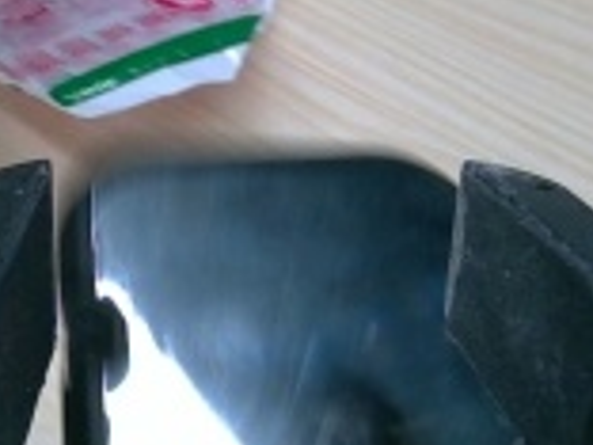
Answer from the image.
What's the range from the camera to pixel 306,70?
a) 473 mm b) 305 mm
b) 305 mm
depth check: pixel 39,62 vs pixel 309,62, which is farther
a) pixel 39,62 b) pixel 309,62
b) pixel 309,62
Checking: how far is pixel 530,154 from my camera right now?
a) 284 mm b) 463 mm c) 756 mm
a) 284 mm
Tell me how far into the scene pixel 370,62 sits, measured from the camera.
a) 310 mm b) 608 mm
a) 310 mm
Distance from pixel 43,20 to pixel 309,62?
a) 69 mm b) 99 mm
b) 99 mm
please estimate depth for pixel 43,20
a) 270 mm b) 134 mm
a) 270 mm
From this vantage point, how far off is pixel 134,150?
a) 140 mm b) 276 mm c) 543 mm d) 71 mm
b) 276 mm
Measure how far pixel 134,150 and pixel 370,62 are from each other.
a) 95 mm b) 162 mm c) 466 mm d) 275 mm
a) 95 mm
